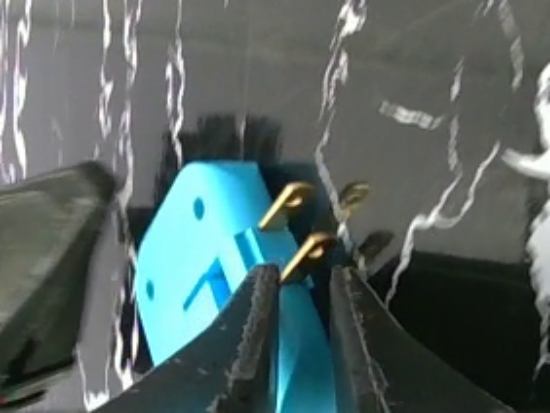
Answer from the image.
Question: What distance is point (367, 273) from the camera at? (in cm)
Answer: Somewhere near 14.9 centimetres.

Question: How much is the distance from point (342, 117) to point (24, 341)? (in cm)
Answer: About 13.4 centimetres.

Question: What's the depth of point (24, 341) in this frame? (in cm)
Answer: Depth: 23.6 centimetres.

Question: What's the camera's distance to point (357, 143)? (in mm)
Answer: It's about 150 millimetres away.

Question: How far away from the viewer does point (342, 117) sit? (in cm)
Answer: 15.5 centimetres, roughly.

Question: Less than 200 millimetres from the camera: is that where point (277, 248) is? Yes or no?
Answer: Yes.

